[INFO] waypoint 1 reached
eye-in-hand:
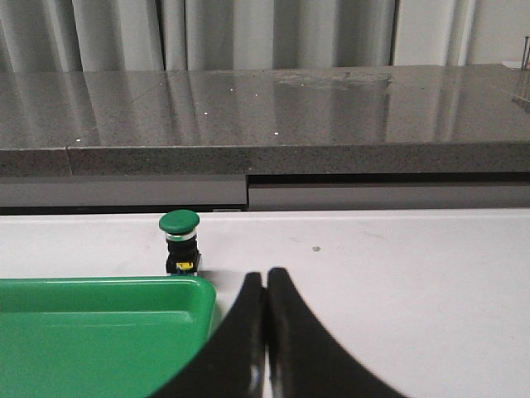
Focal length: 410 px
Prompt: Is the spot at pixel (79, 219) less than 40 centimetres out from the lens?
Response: Nope

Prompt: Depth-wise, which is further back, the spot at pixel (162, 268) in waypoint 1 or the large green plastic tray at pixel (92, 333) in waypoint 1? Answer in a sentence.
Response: It's the spot at pixel (162, 268) in waypoint 1.

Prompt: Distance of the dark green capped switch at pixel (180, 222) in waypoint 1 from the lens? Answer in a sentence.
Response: Its depth is about 39 centimetres.

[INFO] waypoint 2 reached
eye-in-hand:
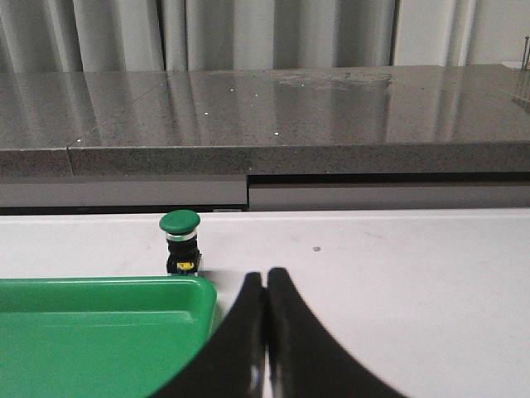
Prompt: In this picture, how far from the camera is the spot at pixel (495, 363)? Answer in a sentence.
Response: I'd say 33 centimetres.

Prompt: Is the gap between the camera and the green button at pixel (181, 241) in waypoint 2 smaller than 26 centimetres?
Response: Nope

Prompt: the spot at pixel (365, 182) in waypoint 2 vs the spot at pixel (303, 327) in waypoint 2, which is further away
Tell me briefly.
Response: the spot at pixel (365, 182) in waypoint 2

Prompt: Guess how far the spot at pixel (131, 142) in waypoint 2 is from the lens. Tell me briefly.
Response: 54 centimetres or so.

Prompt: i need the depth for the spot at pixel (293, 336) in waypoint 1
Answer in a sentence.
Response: The depth is 8 centimetres.

